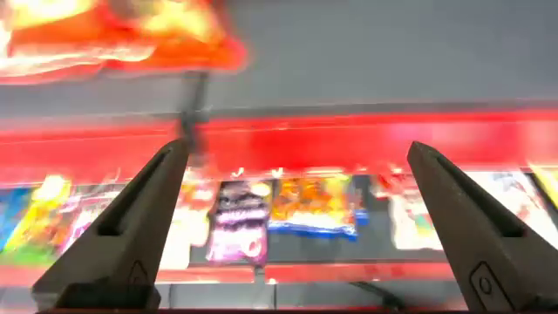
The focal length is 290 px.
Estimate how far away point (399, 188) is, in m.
0.51
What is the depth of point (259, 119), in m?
0.16
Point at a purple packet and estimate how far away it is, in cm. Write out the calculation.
Position in the image: (239, 242)
Edges: (210, 243), (266, 243)
Apparent size = 266 - 210 = 56 px
Actual size ≈ 9.8 cm
Distance = focal length * actual size / apparent size = 290 * 9.8 / 56 = 50.8 cm
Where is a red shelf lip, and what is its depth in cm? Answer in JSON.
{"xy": [378, 270], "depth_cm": 47.7}
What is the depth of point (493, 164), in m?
0.17
